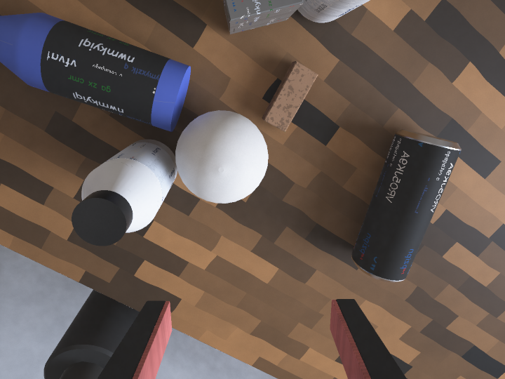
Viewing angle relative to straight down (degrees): 20 degrees
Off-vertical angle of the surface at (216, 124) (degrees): 37 degrees
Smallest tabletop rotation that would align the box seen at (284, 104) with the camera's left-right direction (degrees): 61 degrees
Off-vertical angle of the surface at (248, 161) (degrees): 55 degrees
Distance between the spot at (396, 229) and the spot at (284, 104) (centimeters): 14.5 cm
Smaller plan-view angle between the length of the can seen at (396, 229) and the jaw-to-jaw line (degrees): 77 degrees
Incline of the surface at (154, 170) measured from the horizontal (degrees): 90 degrees
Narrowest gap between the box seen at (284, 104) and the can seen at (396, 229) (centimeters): 8.6 cm
